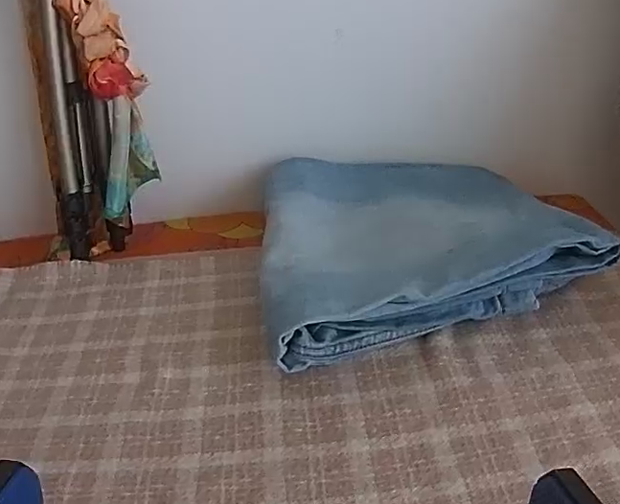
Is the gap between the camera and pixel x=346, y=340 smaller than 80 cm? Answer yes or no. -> Yes
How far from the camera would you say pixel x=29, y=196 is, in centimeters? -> 56.0 cm
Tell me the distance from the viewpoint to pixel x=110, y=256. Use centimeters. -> 55.5 cm
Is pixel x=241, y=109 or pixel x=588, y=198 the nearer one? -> Pixel x=241, y=109
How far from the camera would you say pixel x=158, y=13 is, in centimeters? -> 51.1 cm
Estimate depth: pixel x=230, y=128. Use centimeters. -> 57.2 cm
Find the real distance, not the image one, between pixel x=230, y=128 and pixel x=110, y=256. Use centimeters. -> 17.1 cm
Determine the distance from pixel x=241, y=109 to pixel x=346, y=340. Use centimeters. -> 27.8 cm
